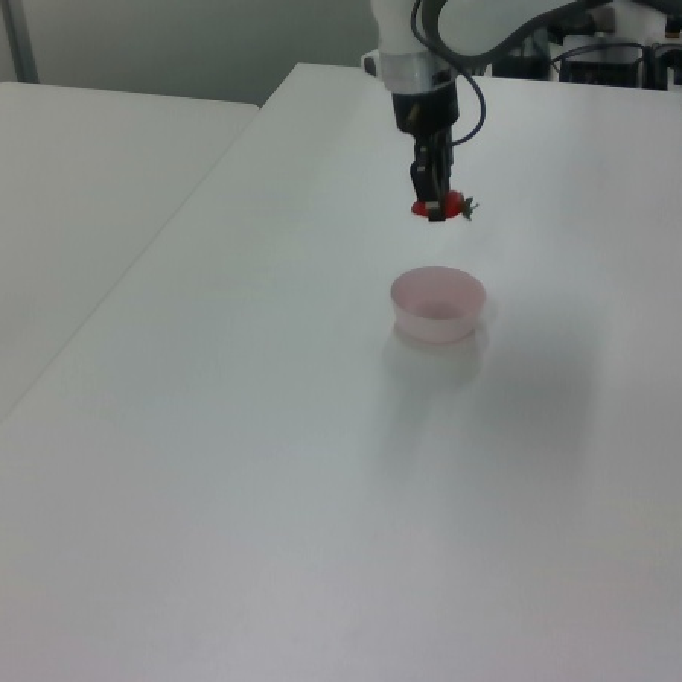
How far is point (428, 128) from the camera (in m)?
1.082
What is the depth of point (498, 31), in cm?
89.6
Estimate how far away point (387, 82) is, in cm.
107.5
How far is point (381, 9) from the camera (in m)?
1.016
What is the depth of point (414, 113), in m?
1.076
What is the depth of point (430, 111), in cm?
106.9
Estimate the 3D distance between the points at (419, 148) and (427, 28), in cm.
18.8
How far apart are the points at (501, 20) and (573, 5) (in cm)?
6.5
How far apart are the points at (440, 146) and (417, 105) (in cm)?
6.3
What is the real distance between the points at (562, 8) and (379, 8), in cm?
21.1
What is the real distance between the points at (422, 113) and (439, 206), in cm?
12.7
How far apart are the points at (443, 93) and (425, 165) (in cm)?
8.3
